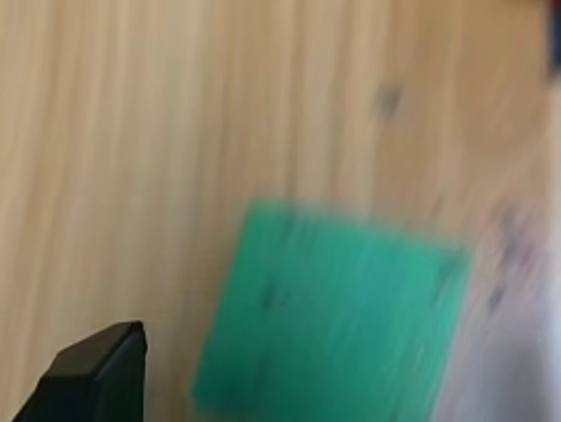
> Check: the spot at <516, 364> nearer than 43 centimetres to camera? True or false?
true
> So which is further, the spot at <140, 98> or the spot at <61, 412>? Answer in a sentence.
The spot at <140, 98> sits farther back.
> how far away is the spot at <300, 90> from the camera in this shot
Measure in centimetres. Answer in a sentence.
The camera is 20.8 centimetres from the spot at <300, 90>.
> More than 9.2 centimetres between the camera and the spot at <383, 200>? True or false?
true
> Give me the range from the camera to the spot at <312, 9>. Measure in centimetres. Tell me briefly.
Roughly 21.6 centimetres.
